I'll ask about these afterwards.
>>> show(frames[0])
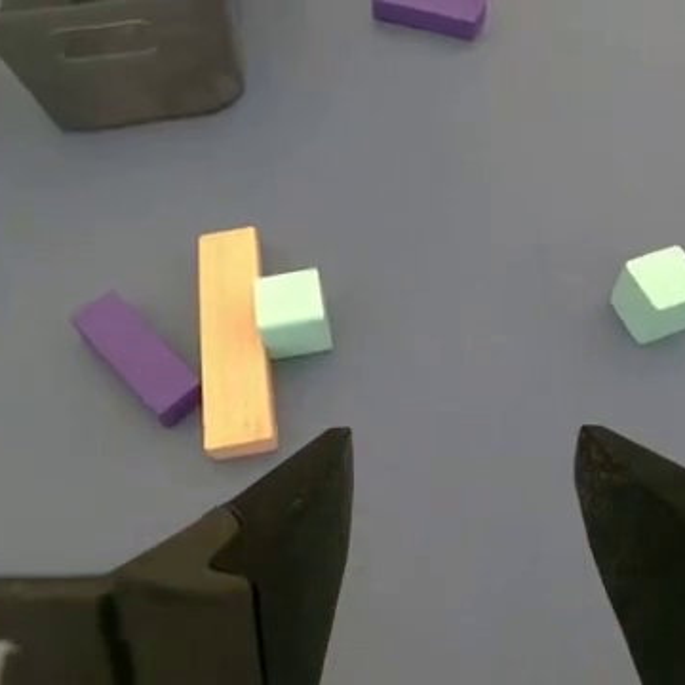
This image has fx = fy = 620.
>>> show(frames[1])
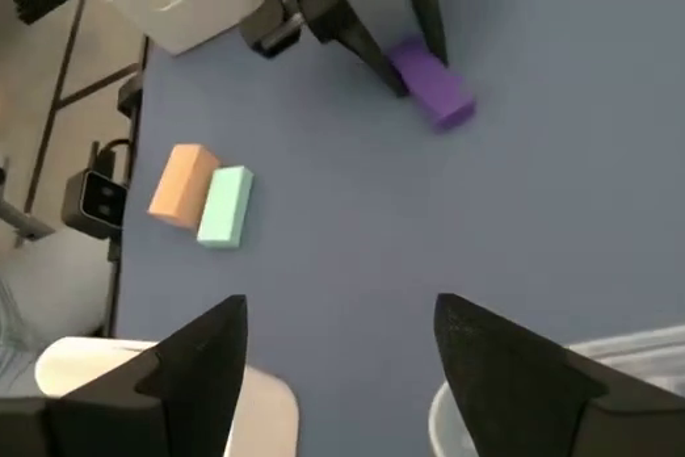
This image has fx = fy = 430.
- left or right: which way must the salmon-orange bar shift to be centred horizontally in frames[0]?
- Right
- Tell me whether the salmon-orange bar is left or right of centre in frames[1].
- Left
